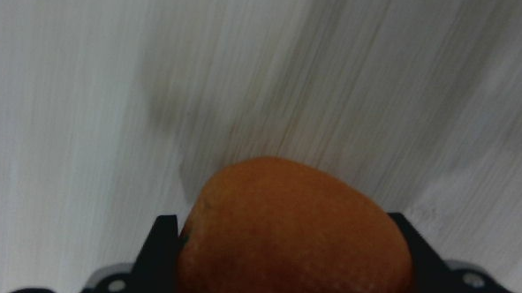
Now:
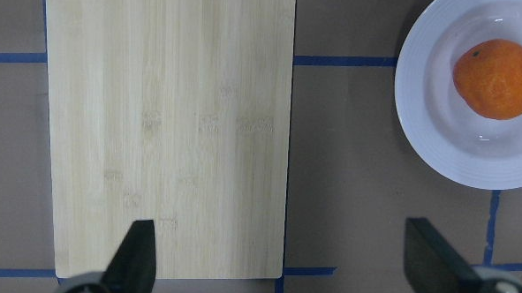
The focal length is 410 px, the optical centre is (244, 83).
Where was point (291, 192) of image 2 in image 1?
out of view
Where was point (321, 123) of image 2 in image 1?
out of view
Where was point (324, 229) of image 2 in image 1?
out of view
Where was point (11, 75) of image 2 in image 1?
out of view
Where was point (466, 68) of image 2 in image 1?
out of view
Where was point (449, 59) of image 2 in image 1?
out of view
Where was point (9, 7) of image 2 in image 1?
out of view
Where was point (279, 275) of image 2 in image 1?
out of view
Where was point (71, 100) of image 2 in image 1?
[28, 159]
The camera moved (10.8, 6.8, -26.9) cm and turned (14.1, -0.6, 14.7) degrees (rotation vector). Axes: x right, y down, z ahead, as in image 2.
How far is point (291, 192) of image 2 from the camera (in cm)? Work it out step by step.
Same point in image 1: out of view, so can't triangulate
Estimated depth: about 44.2 cm
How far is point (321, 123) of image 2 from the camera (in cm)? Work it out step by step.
Same point in image 1: out of view, so can't triangulate
Estimated depth: about 43.4 cm
